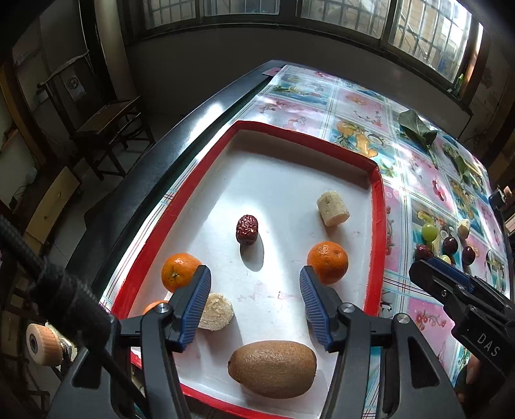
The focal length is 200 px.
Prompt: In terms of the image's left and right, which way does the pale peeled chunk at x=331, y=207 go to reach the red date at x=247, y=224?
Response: Left

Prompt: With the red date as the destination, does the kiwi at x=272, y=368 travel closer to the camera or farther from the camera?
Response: Farther

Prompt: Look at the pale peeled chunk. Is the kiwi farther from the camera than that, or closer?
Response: Closer

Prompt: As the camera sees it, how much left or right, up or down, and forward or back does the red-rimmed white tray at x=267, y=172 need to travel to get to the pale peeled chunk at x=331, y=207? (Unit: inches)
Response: Right by 2.4 inches, then down by 1.8 inches, then back by 2.0 inches

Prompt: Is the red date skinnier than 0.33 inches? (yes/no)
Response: No

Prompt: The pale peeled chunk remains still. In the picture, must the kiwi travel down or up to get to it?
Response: Up

